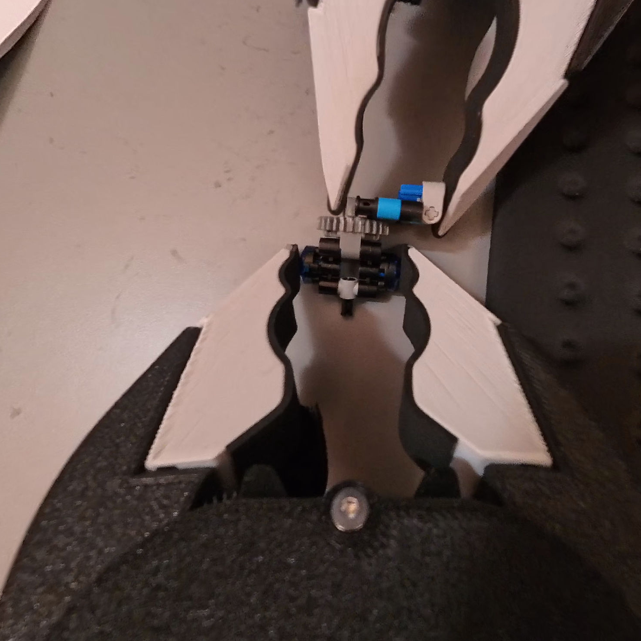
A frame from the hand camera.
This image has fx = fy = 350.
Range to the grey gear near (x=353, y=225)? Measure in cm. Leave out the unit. 12.4
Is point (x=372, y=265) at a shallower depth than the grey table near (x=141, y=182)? Yep.
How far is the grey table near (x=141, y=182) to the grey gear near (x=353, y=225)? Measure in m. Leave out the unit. 0.114
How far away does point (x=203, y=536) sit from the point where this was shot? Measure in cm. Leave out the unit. 5.4
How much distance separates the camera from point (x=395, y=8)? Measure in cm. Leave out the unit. 16.8
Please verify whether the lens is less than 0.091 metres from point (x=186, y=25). Nope.
